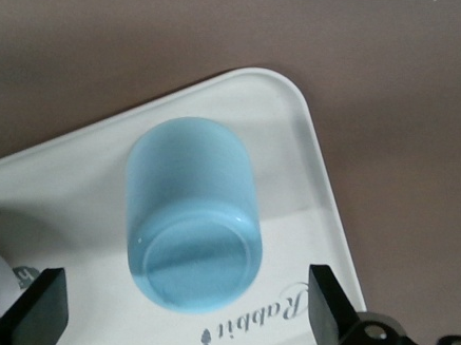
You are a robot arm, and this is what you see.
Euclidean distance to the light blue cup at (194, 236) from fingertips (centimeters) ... 1.5
